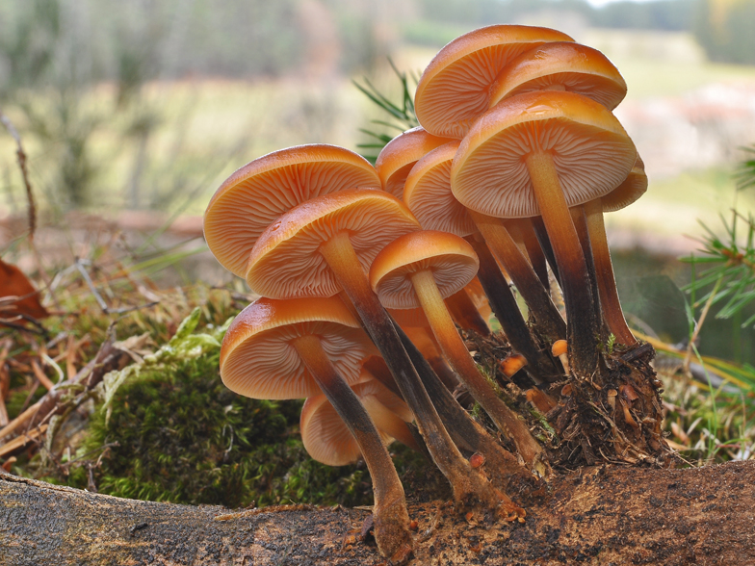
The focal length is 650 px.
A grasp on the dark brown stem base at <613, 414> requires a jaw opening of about 2.8 cm.
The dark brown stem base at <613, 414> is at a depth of 13.9 cm.
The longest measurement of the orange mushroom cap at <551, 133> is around 3.9 cm.
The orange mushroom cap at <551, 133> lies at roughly 13.8 cm from the camera.
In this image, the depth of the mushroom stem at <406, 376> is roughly 13.7 cm.
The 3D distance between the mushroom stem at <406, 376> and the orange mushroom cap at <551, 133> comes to 6.0 cm.
